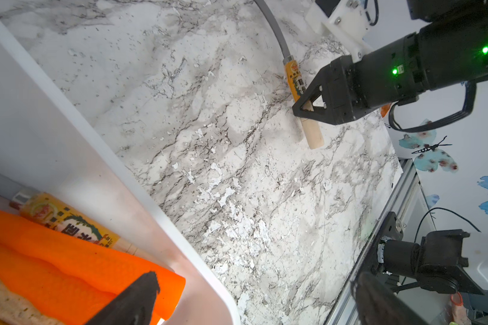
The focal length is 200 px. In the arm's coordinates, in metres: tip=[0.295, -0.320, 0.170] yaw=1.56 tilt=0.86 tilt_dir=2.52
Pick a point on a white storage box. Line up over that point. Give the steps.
White storage box: at (26, 134)
Going straight down, the gripper lands at: (195, 252)
Error right in the image ≈ -0.126 m
Error up in the image ≈ 0.090 m
Image right, in the arm's axes = (cos(yaw), sin(yaw)) = (cos(1.56), sin(1.56)) = (0.011, 1.000)
Image up, in the arm's axes = (-sin(yaw), cos(yaw)) = (-1.000, 0.011)
Move = error right × image right + error up × image up = -0.126 × (0.011, 1.000) + 0.090 × (-1.000, 0.011) = (-0.091, -0.125) m
Goal = tip + move = (0.295, -0.320) + (-0.091, -0.125) = (0.204, -0.445) m
Length of the move = √((-0.091)² + (-0.125)²) = 0.155 m
Already lined up (within 0.02 m)? 0.155 ≥ 0.02, so no
